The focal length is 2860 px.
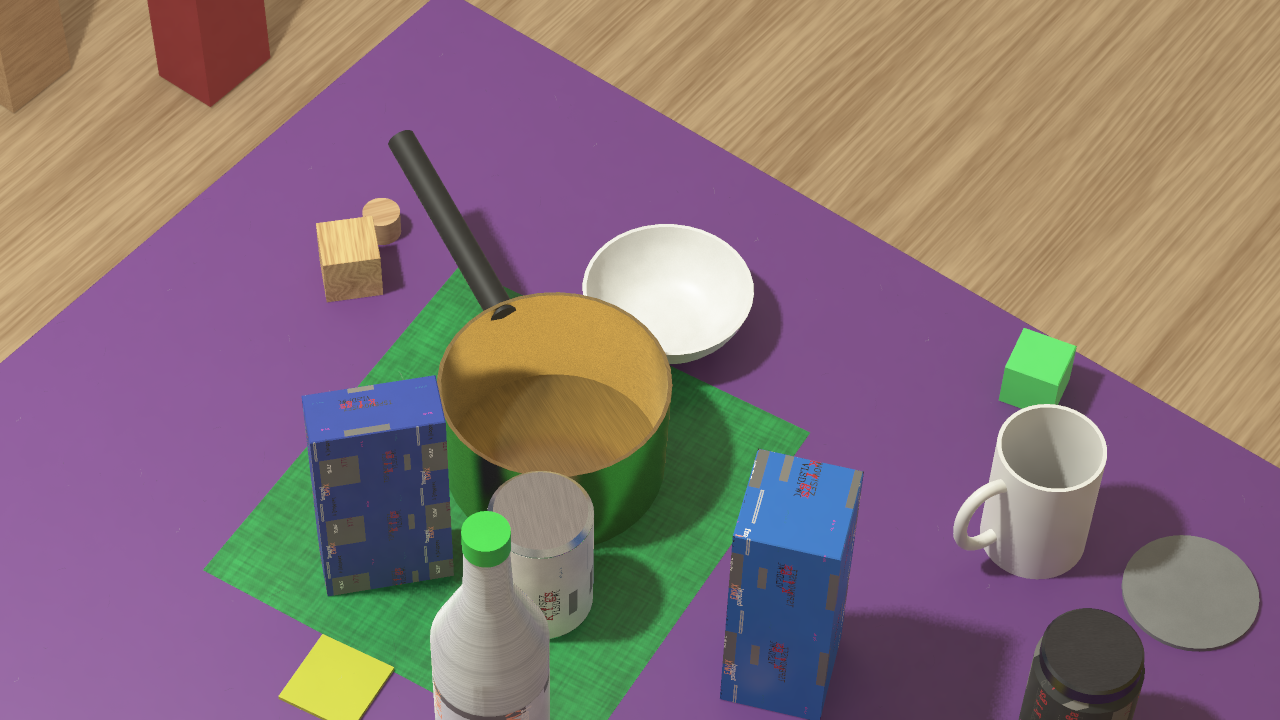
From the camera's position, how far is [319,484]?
77.02 inches

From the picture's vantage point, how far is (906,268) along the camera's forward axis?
7.443 ft

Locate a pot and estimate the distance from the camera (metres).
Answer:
[545, 382], 2.184 metres

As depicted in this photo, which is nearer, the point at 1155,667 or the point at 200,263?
the point at 1155,667

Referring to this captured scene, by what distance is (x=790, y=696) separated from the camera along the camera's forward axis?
1.989 metres

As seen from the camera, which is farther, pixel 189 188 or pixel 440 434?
pixel 189 188

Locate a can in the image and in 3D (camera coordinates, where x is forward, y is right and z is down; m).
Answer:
(550,544), at (1.961, -0.061, 0.126)

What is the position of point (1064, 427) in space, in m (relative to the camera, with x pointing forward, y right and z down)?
(2.061, 0.305, 0.049)

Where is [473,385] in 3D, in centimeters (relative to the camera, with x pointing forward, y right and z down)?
(215.3, -12.5, 1.9)

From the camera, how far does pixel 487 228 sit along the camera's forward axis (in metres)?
2.286

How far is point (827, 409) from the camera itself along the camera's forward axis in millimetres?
2179

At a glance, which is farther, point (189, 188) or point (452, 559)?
point (189, 188)

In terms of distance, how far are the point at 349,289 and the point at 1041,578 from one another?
0.578 meters

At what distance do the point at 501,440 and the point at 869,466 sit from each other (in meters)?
0.276

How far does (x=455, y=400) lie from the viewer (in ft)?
7.000

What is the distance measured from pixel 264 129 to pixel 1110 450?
5.221 feet

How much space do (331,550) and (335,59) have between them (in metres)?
1.631

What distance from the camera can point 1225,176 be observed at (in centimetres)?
346.9

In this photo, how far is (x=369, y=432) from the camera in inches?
75.79
